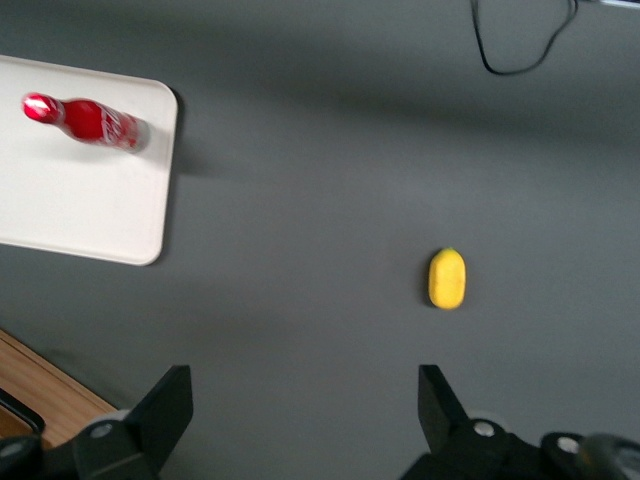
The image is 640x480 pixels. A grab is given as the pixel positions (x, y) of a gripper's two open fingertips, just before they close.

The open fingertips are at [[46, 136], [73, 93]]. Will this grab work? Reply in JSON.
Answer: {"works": true}

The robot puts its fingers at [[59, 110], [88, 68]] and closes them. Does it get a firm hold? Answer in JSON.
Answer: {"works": false, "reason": "finger_hits_object"}

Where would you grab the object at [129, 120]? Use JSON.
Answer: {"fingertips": [[59, 138], [70, 92]]}

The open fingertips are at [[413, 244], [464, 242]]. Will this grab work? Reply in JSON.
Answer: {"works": false, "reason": "slips"}

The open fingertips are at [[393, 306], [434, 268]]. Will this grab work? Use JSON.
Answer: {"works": false, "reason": "finger_hits_object"}

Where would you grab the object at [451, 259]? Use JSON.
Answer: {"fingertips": [[421, 296], [465, 261]]}

